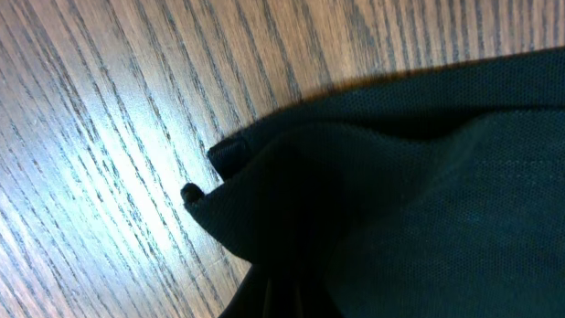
Q1. Which has the larger distance to the camera, pixel (x=465, y=27) or pixel (x=513, y=312)?
A1. Pixel (x=513, y=312) is farther.

Q2. Who is nearer to the camera, pixel (x=111, y=298) or pixel (x=284, y=139)?
A2. Pixel (x=284, y=139) sits closer.

Q3. What's the distance to pixel (x=200, y=200) from the camera position? Roughly is fine.
A3. It's roughly 89 millimeters from the lens.

Q4. Depth reading at pixel (x=497, y=159)? Roughly is fine.
A4. I'd estimate 83 millimeters.

Q5. Guess how far pixel (x=208, y=155) is from the lens. Roughly is fine.
A5. It's about 87 millimeters away.

